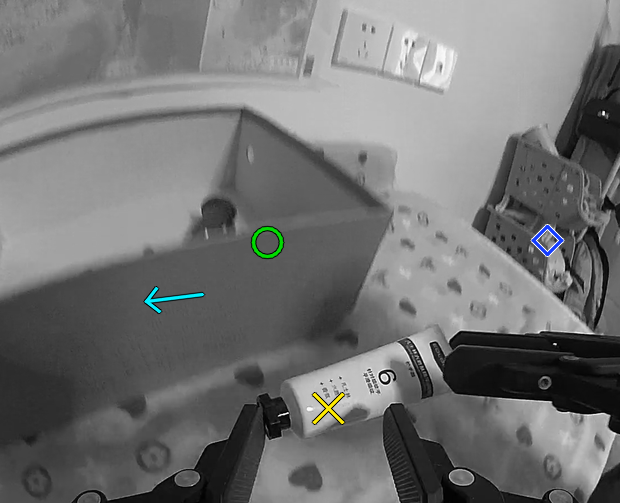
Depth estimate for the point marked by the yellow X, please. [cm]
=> 11.8 centimetres.
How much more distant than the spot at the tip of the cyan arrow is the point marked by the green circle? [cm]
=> 2.3 centimetres.
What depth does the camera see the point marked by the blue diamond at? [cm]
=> 70.0 centimetres.
